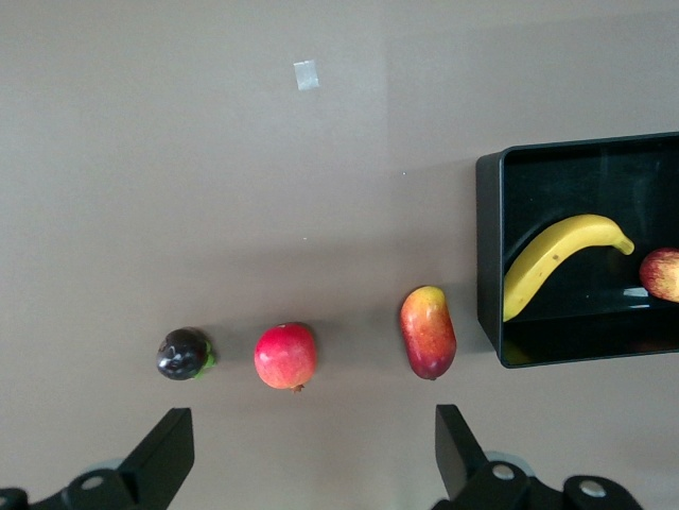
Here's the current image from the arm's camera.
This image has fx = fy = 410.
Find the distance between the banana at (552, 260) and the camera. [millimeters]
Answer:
491 millimeters
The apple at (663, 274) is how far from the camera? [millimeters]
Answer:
494 millimeters
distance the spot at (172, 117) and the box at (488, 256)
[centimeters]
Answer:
40.4 centimeters
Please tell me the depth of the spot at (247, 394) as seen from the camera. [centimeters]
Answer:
56.7 centimeters
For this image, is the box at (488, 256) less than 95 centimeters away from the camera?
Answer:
yes
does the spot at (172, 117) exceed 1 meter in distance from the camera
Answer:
no
